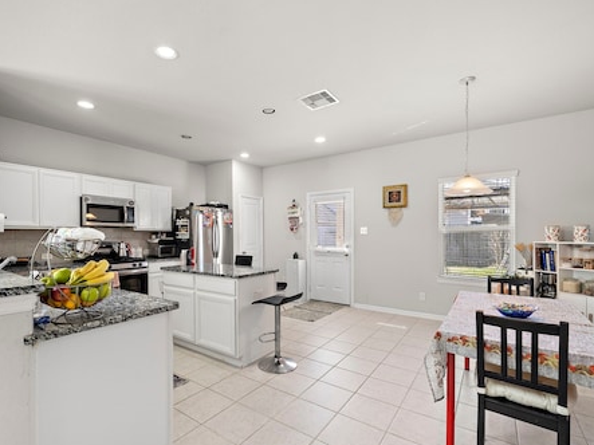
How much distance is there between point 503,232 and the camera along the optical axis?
452 cm

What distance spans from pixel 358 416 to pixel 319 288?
3677 mm

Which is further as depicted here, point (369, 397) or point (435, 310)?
point (435, 310)

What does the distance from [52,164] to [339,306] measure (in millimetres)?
4966

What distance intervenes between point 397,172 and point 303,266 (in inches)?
91.8

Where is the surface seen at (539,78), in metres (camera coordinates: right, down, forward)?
(2.25, -1.34, 3.19)

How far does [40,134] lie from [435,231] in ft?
18.8

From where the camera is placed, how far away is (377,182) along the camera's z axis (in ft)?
17.8

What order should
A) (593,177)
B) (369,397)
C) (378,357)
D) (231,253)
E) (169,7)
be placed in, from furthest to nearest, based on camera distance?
(231,253)
(593,177)
(378,357)
(369,397)
(169,7)

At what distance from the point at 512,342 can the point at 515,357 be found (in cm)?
10

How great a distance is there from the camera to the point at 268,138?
475 centimetres

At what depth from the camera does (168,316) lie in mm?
1677

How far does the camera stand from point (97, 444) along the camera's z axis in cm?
136

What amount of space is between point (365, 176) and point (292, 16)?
3637 millimetres

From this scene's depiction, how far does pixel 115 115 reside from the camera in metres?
3.69

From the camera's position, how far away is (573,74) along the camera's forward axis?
3141 millimetres

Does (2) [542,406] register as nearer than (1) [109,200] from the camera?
Yes

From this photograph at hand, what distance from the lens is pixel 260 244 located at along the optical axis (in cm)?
659

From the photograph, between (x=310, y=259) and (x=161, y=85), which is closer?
(x=161, y=85)

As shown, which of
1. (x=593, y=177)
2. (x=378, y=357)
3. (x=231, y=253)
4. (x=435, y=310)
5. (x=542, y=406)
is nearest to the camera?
(x=542, y=406)

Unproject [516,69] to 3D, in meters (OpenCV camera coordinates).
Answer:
(1.92, -1.34, 2.99)

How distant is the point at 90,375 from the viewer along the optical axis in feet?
4.42

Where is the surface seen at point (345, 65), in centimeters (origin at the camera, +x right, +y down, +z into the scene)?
(39, -134, 278)
